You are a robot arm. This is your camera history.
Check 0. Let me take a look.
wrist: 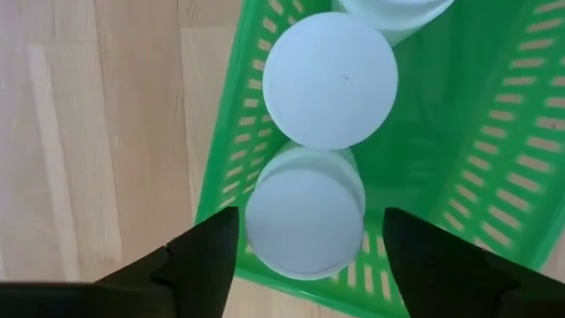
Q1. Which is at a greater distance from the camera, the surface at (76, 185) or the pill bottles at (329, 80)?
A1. the surface at (76, 185)

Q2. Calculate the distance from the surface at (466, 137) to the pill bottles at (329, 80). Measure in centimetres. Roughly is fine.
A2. 10cm

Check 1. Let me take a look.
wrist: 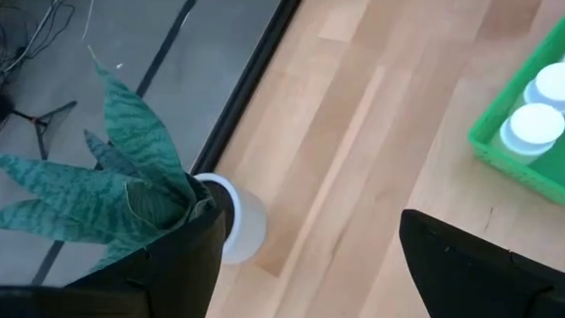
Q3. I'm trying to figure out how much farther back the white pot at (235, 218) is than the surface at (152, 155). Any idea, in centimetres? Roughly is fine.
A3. 6cm

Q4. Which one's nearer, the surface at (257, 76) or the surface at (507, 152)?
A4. the surface at (507, 152)

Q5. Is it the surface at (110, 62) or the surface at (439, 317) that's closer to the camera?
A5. the surface at (439, 317)

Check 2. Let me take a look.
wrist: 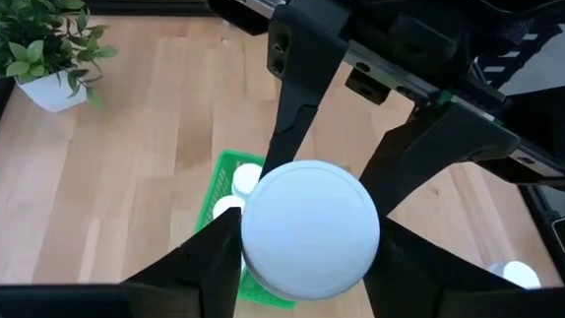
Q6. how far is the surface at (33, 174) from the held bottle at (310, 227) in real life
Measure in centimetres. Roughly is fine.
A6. 46cm

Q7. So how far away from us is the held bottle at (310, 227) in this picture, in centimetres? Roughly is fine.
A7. 8cm

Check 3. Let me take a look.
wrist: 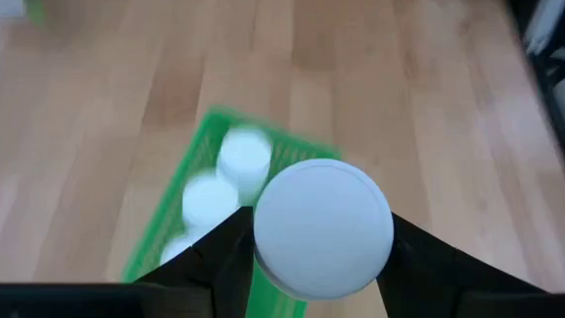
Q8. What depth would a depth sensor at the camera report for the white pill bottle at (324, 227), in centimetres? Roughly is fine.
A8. 8cm

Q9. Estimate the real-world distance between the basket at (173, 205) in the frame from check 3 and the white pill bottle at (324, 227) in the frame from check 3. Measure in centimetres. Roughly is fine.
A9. 17cm

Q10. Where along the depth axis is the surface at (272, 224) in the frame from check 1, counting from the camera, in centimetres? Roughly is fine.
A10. 39cm

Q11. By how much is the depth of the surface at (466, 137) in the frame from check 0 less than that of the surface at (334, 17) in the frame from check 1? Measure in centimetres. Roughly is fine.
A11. 32cm

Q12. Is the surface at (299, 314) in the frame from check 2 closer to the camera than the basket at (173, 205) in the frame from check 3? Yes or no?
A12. no

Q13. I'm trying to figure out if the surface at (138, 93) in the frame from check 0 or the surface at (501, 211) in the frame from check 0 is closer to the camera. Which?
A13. the surface at (501, 211) in the frame from check 0

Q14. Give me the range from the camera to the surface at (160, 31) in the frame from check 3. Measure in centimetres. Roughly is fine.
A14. 36cm

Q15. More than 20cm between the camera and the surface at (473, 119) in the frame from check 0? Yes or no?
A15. no

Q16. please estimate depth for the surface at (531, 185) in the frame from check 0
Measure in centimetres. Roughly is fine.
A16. 11cm

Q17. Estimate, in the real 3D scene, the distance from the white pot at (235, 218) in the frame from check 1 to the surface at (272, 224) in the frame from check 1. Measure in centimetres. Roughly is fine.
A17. 7cm

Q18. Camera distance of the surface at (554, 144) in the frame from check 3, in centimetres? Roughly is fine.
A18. 39cm

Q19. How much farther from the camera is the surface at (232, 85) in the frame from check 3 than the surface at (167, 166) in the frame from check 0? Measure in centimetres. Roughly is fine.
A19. 17cm

